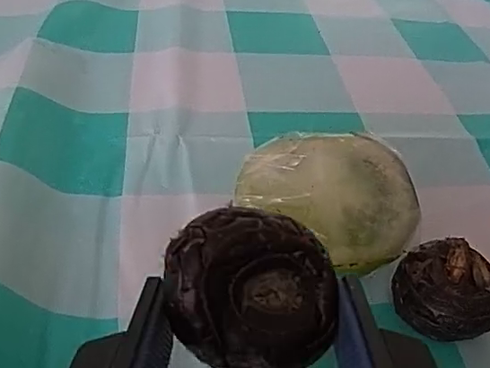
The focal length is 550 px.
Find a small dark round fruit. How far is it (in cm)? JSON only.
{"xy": [249, 282], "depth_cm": 10.9}
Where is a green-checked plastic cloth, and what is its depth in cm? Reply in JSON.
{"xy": [15, 14], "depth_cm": 32.1}
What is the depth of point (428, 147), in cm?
26.0
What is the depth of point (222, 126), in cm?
25.6
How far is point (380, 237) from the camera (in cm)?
17.0
